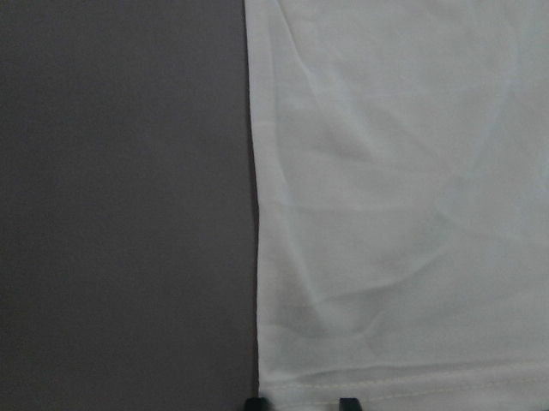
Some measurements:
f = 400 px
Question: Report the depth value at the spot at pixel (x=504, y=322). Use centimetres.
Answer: 16.9 centimetres

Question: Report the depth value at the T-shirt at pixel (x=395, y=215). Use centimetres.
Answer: 16.6 centimetres

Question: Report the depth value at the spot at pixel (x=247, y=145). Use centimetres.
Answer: 16.2 centimetres

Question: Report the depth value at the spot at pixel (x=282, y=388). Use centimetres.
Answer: 15.6 centimetres

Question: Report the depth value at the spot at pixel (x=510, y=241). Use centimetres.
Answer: 17.2 centimetres

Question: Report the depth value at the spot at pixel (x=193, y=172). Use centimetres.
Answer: 15.9 centimetres

